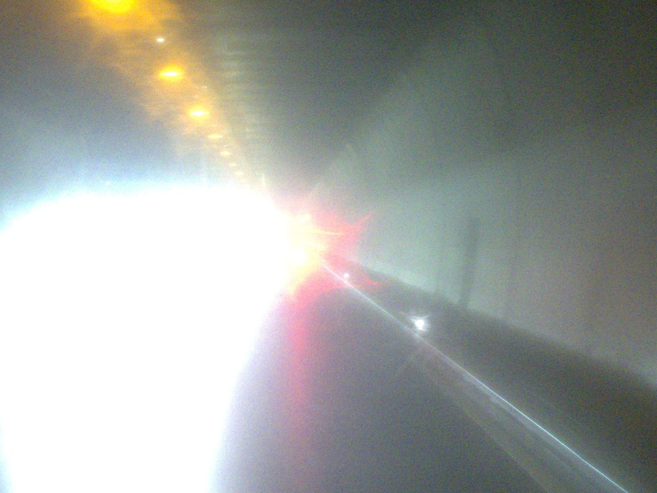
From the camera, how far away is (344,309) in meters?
28.7

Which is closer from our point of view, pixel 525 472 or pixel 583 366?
pixel 525 472

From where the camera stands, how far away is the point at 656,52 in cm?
1349

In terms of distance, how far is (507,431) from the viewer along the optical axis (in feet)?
38.4

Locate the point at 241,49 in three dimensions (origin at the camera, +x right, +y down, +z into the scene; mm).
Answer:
(-1737, -3907, 30376)

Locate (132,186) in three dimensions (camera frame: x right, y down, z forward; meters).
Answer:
(-9.29, -2.82, 71.88)

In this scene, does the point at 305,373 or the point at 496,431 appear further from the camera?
the point at 305,373

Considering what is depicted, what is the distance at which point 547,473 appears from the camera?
32.0 ft

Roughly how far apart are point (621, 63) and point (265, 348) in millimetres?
14560

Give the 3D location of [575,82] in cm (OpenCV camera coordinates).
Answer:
(276, -182, 1703)

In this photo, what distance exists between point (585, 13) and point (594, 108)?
45.4 inches

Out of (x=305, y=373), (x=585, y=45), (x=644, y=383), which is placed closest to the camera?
(x=644, y=383)

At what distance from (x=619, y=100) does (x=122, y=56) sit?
53.7 ft

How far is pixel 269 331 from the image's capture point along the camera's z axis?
28545mm

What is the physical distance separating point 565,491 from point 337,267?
1953 centimetres

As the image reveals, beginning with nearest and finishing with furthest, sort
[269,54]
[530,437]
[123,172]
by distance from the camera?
1. [530,437]
2. [269,54]
3. [123,172]

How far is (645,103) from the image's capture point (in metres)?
14.2

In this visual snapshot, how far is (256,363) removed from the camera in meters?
28.5

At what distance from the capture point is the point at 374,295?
28596 mm

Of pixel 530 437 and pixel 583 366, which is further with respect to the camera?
pixel 583 366

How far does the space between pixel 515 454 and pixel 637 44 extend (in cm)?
526

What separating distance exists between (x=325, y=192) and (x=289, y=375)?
11.5 feet

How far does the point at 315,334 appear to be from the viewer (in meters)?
28.6
